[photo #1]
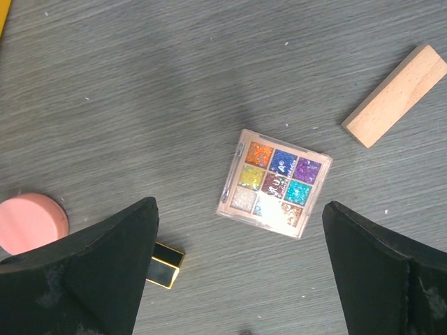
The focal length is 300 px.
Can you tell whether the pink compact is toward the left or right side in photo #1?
Left

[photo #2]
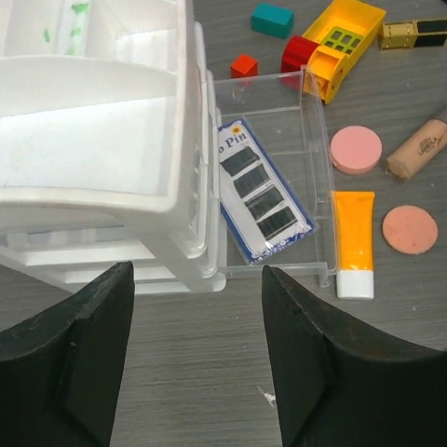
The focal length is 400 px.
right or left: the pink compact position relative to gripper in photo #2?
Right

